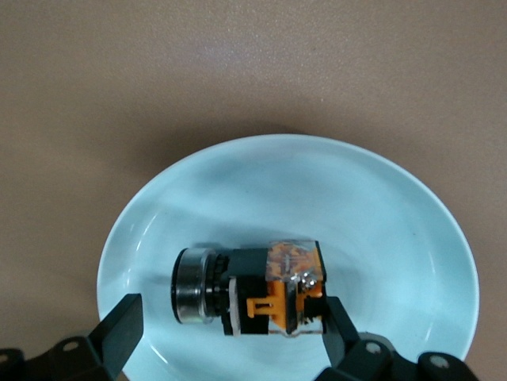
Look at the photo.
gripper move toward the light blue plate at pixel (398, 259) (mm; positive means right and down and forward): [+82, -27, -10]
